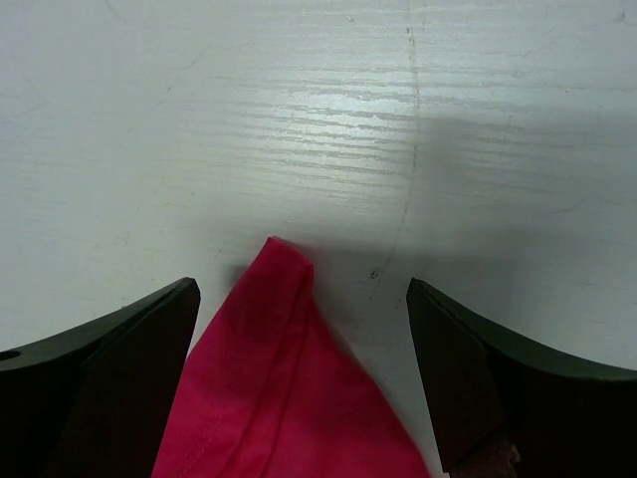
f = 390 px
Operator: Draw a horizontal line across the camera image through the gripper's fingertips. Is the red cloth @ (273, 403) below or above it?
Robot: below
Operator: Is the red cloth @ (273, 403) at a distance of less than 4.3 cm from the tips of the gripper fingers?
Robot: no
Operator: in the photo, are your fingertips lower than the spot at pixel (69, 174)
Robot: yes
